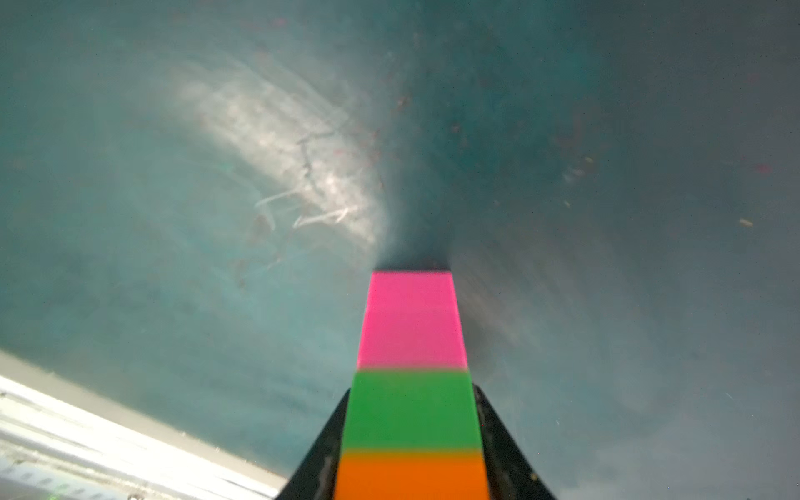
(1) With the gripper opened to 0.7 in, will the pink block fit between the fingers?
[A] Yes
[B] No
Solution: [B] No
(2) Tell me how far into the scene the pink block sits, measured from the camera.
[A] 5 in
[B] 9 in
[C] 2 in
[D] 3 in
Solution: [D] 3 in
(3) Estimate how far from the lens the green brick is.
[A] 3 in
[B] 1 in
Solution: [A] 3 in
